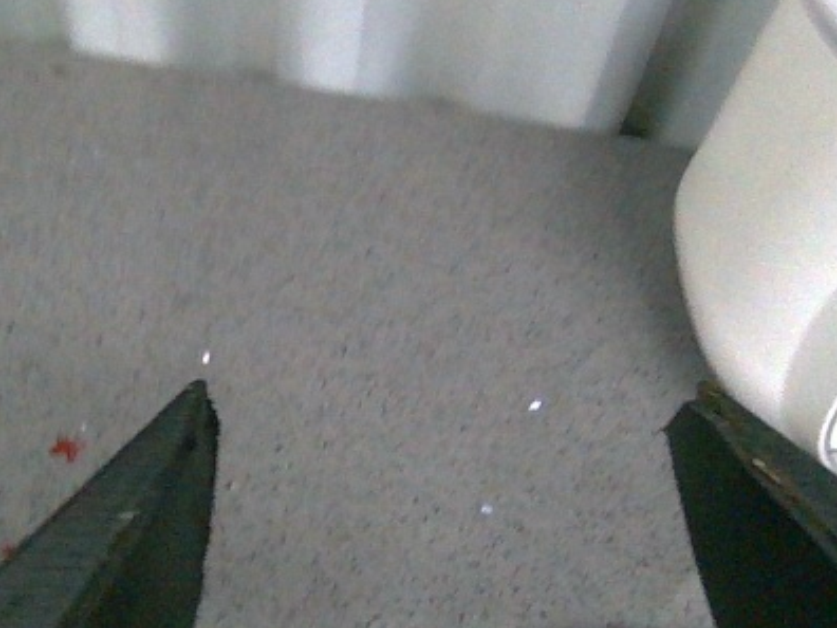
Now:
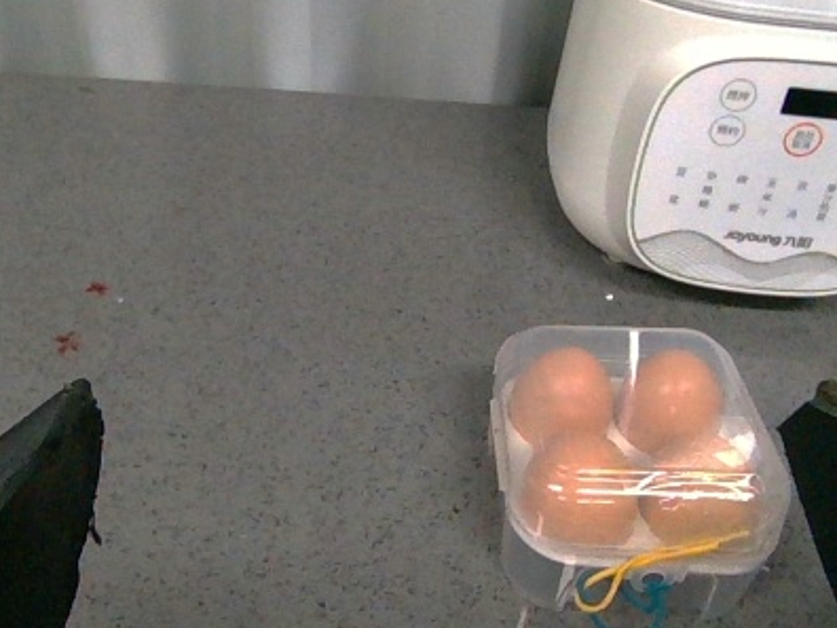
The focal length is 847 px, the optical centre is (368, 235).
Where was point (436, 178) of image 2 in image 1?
[519, 255]
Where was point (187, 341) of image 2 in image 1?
hidden
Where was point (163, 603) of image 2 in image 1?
out of view
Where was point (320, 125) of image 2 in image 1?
[365, 150]
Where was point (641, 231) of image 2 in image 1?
out of view
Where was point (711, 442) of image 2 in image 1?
out of view
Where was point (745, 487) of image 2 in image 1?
out of view
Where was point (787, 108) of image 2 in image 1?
out of view
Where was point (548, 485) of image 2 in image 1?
out of view
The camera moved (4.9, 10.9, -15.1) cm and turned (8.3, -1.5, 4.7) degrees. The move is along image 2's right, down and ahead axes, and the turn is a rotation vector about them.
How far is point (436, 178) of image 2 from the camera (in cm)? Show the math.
Same point in image 1: (519, 255)
Lens distortion: small
Corrected for the turn = (519, 255) rotated by (-8.3, 1.5, -4.7) degrees = (550, 366)
Shift in y = 366 − 178 = 188 px
Pixels from centre = 366 − 235 = 131 px
Depth = (focal length × move down − pixels from centre × move ahead) ÷ shift = (847 × 10.9 − 131 × (-15.1)) ÷ 188 = (9232.3 − (-1978.1)) ÷ 188 = 11210.4 ÷ 188 = 59.6 cm
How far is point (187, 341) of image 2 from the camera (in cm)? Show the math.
Same point in image 1: hidden, so can't triangulate
Depth ≈ 42.9 cm
